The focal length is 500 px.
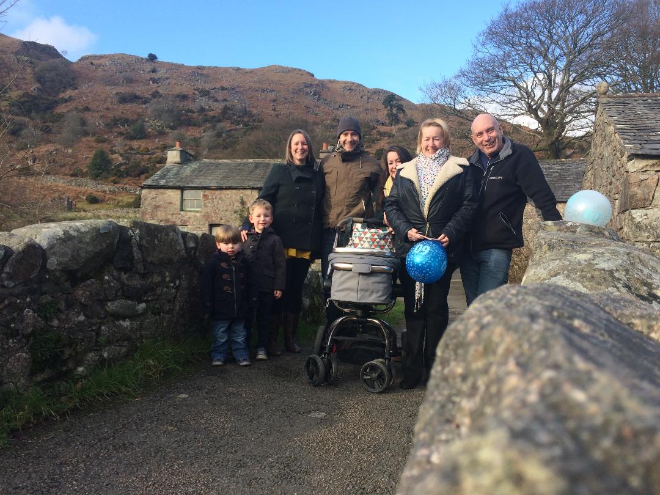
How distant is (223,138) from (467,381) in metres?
66.6

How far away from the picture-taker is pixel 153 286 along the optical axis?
453 centimetres

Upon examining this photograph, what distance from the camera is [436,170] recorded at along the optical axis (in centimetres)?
389

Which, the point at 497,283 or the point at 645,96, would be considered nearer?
the point at 497,283

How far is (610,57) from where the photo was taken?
25.5 metres

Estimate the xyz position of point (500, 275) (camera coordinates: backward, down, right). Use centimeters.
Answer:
(-381, 22, 130)

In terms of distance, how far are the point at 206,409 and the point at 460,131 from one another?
27.6m

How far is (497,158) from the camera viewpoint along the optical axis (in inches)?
156

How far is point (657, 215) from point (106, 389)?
8.61 m

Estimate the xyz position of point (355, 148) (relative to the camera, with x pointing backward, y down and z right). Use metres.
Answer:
(-4.96, -0.99, 0.25)

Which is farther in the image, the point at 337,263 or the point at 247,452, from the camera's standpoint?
the point at 337,263

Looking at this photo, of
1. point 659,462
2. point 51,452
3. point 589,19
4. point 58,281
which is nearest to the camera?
point 659,462

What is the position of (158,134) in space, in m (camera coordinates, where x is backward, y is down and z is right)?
(-74.81, -16.86, -25.63)

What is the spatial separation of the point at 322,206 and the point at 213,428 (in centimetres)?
254

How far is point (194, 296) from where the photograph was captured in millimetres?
5066

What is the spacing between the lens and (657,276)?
2.37m

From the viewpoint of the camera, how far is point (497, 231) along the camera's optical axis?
152 inches

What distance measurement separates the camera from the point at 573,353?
28.6 inches

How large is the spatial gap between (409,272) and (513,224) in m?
0.94

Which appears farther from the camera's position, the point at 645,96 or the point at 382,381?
the point at 645,96

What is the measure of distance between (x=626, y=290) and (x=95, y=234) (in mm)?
3526

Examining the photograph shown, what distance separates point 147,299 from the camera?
445cm

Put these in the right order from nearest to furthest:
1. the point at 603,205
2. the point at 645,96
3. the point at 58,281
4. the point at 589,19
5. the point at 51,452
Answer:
the point at 51,452 < the point at 58,281 < the point at 603,205 < the point at 645,96 < the point at 589,19
